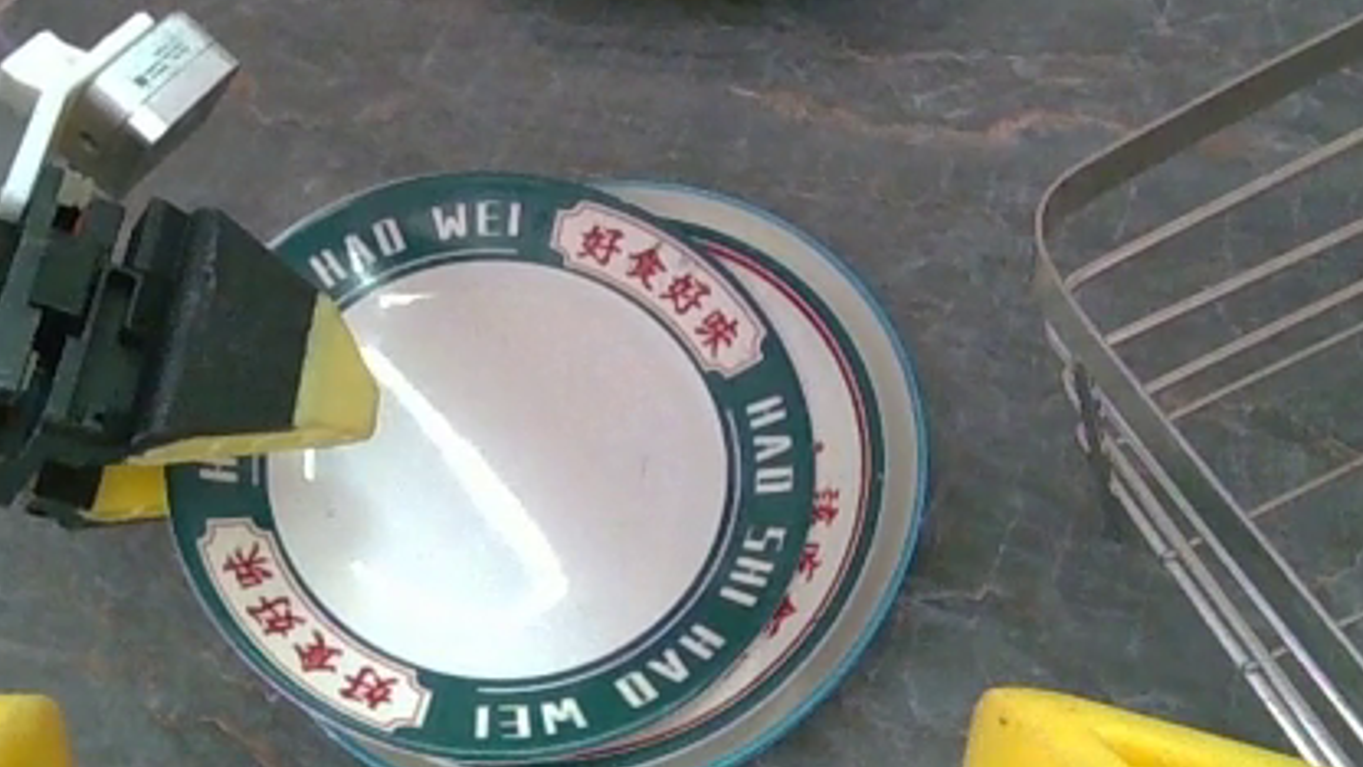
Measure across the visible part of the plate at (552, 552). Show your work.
Physical size ≈ 16.7 cm
Edges: (386, 740), (627, 205)
Apparent size = √((627 − 386)² + (740 − 205)²) = 587 px
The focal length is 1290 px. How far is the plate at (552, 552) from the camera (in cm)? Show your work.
Depth = focal length × physical size / apparent size = 1290 × 16.7 / 587 = 36.7 cm
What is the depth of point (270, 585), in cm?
34.8
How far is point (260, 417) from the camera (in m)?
0.297
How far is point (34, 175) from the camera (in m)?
0.306
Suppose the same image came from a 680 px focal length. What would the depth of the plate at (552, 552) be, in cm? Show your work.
Depth = focal length × physical size / apparent size = 680 × 16.7 / 587 = 19.3 cm
